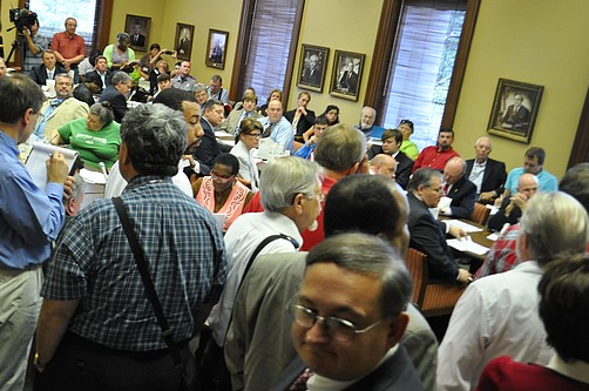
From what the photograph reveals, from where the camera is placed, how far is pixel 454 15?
10.2 metres

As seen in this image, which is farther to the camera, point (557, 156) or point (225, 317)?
point (557, 156)

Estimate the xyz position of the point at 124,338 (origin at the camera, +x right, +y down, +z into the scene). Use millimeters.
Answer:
(-568, 480, 2154)

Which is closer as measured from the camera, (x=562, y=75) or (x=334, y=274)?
(x=334, y=274)

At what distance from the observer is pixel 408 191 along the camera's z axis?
14.4 ft

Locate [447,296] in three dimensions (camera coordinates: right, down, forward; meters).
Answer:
(1.08, 0.72, 4.76)

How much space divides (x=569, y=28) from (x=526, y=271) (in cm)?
708

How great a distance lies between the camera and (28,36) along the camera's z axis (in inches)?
430

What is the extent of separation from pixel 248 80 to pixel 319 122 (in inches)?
172

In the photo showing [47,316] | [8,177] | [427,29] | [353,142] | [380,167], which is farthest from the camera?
[427,29]

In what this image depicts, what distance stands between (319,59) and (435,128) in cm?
260

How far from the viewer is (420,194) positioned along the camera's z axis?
4.47 m

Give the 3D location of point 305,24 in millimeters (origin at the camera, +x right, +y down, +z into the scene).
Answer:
(194, -3130, 12048)

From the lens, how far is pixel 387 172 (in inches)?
213

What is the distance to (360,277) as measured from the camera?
56.8 inches

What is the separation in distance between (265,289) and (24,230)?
1.10m

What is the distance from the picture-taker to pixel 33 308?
278 cm

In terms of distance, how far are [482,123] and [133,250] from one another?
8082 millimetres

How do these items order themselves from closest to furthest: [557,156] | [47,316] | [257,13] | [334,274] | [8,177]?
1. [334,274]
2. [47,316]
3. [8,177]
4. [557,156]
5. [257,13]

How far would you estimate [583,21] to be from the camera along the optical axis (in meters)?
8.41

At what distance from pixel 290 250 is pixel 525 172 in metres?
5.78

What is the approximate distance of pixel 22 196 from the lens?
255 centimetres
